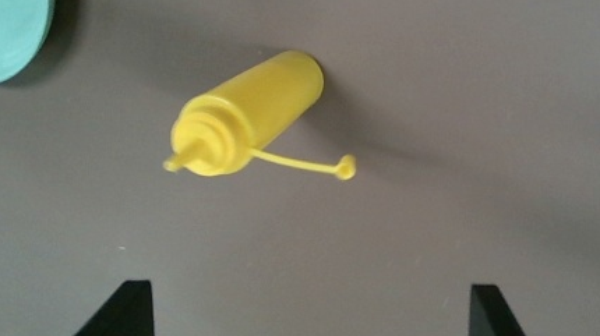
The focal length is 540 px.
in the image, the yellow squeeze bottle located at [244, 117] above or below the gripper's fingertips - Above.
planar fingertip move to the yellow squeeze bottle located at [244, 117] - 4.8 centimetres left and 3.3 centimetres up.
